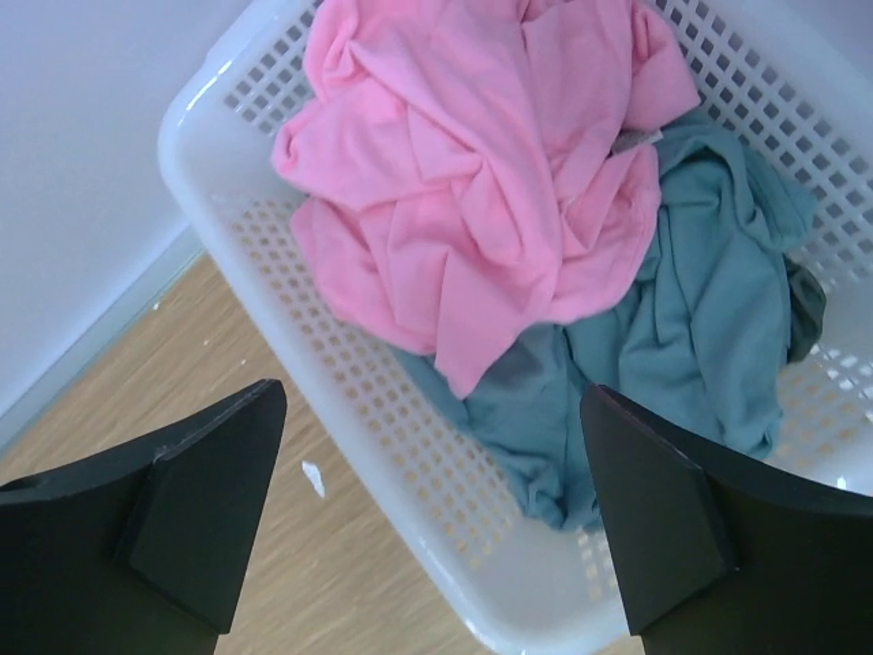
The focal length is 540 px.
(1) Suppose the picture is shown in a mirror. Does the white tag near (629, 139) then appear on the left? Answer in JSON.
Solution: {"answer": "yes"}
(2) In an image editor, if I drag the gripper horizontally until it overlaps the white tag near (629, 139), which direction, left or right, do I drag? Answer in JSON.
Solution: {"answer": "right"}
